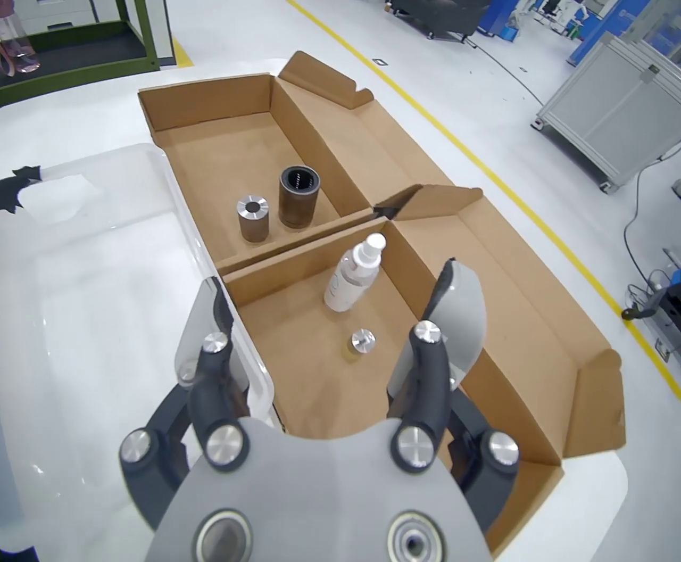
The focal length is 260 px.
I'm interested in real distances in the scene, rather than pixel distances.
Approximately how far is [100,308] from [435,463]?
1.182 ft

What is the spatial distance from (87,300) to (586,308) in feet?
6.65

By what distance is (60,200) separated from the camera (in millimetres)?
257

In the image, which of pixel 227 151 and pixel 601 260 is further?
pixel 601 260

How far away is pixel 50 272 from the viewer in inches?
11.11

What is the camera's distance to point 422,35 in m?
2.90

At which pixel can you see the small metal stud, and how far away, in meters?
(363, 340), 0.267 meters

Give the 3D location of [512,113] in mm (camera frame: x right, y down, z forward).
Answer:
(1819, -1573, 2404)

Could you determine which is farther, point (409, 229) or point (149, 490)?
point (409, 229)

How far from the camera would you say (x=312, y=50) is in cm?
198.9

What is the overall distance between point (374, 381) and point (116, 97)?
0.63 meters

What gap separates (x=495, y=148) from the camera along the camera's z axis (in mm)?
1922

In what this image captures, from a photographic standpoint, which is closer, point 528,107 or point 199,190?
point 199,190

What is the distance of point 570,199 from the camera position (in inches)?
73.66

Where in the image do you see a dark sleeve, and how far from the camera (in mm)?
(298, 197), 315 mm

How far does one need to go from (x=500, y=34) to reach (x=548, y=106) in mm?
3141

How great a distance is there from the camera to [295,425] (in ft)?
0.85

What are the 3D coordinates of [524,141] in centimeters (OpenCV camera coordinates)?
(173.4, -115.2, 215.5)

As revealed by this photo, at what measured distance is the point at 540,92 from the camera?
305.5 centimetres

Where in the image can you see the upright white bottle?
(353, 277)

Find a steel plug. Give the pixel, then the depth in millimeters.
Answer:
[254,218], 307 millimeters
